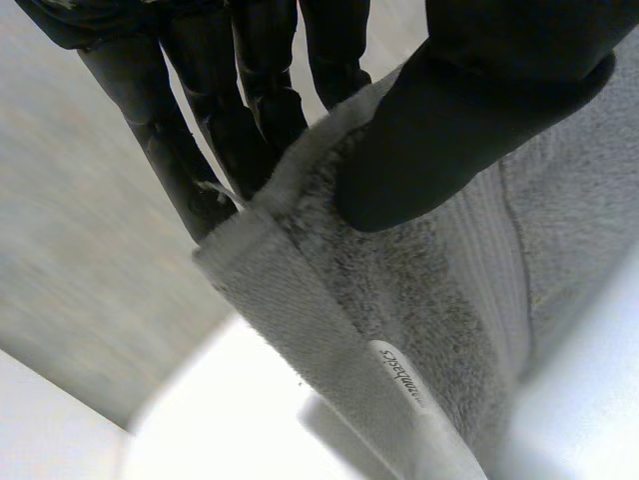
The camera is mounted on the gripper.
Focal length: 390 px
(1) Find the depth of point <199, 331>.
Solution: roughly 694 millimeters
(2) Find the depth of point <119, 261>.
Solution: roughly 632 millimeters
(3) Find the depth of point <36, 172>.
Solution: roughly 575 millimeters
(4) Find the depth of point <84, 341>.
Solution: roughly 629 millimeters
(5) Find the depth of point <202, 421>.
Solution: roughly 534 millimeters
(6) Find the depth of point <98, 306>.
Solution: roughly 630 millimeters
